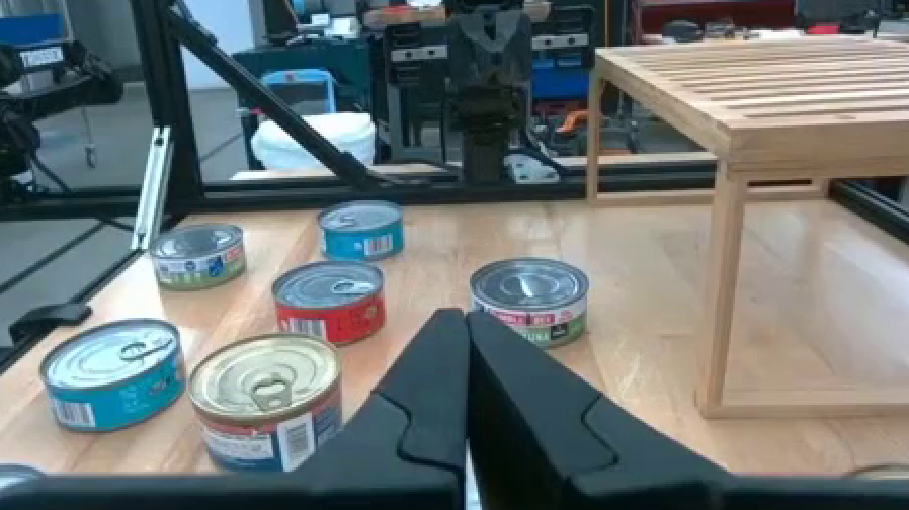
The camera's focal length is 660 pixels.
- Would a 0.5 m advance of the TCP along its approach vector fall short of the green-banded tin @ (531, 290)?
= no
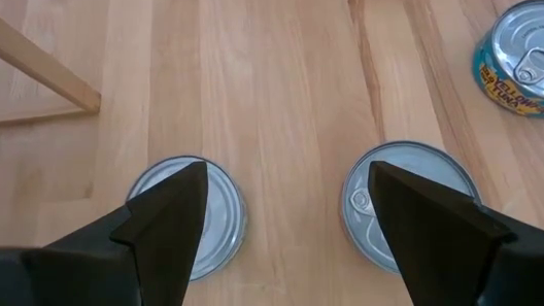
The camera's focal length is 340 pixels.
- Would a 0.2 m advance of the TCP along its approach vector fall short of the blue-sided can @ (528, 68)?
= no
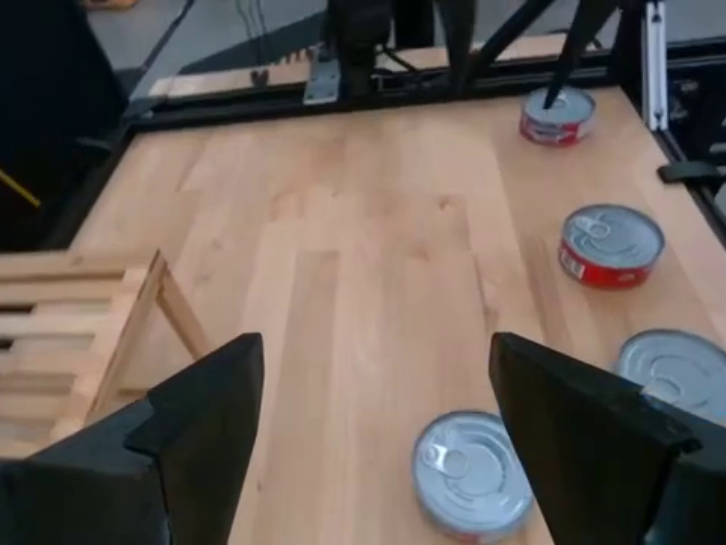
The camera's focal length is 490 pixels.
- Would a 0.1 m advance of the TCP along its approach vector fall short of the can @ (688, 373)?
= yes
